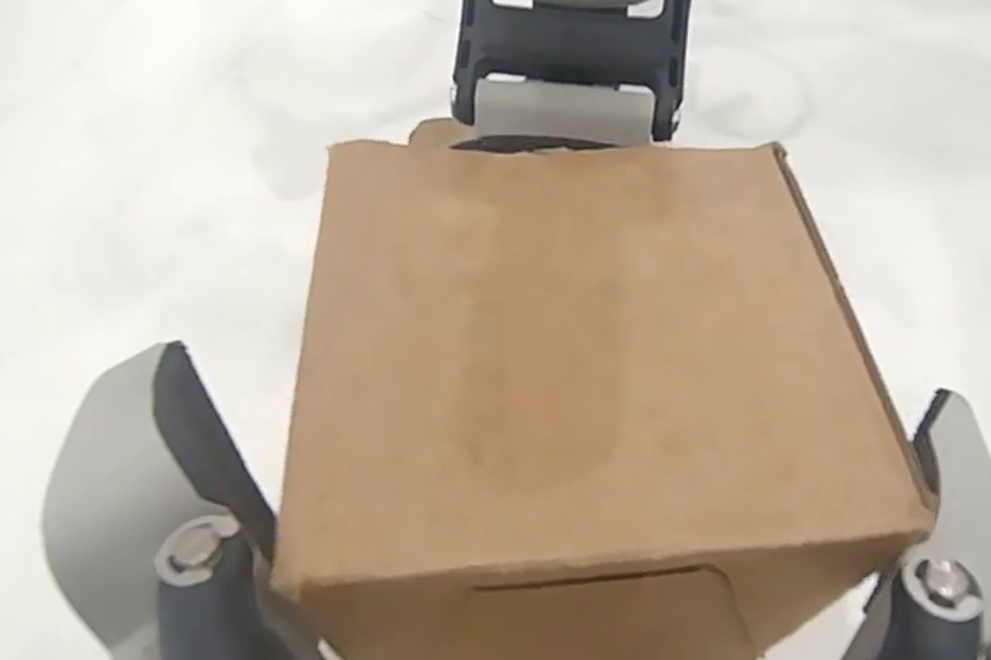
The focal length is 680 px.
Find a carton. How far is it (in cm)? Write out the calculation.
Pixel: (579, 370)
Opposite edges: (292, 421), (901, 425)
Size in pixels = sqrt((901 - 292)^2 + (425 - 421)^2) = 609 px
Real size: about 8.5 cm
Distance from the camera = focal length * real size / size in pixels = 680 * 8.5 / 609 = 9.5 cm
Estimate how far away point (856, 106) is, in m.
0.286
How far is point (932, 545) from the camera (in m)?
0.088
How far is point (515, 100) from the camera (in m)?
0.143
